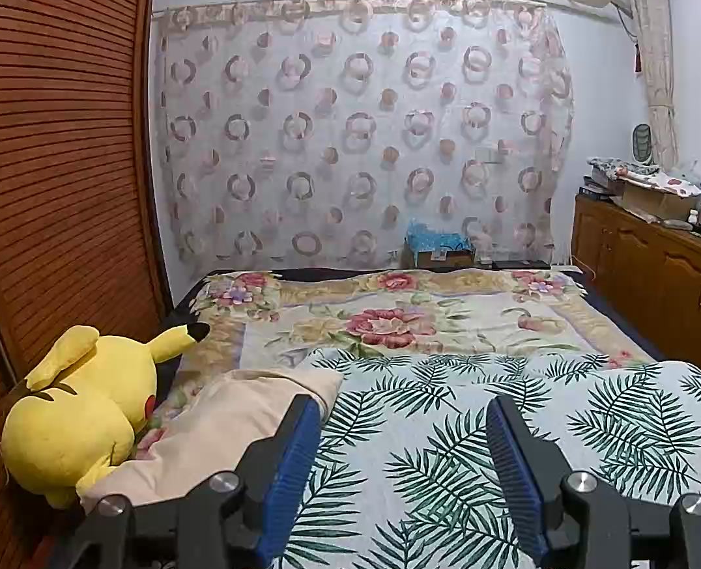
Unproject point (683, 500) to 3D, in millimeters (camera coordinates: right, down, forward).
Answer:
(68, 46, 53)

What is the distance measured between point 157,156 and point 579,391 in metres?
2.24

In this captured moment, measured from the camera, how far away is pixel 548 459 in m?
0.08

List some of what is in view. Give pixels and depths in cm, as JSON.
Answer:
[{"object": "palm-leaf sheet", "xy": [474, 488], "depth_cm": 31.3}, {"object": "yellow plush", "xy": [83, 403], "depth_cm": 54.0}]

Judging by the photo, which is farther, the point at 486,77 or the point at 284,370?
the point at 486,77

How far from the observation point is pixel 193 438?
1.006 feet

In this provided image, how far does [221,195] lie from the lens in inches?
82.09

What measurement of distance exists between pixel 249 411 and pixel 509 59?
86.47 inches

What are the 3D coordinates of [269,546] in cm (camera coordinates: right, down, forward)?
(-1.8, 5.1, 6.6)

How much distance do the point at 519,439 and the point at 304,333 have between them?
1.10 m

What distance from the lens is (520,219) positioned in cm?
209.9

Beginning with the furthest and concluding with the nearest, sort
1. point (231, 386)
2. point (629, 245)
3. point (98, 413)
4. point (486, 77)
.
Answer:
point (486, 77) > point (629, 245) > point (98, 413) > point (231, 386)

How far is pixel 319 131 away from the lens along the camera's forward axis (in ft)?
6.51

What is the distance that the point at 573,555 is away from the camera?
53mm

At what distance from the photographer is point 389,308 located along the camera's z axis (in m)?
1.30

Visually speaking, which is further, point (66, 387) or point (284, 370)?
point (66, 387)

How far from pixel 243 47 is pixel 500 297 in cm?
177.5

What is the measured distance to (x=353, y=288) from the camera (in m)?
1.44
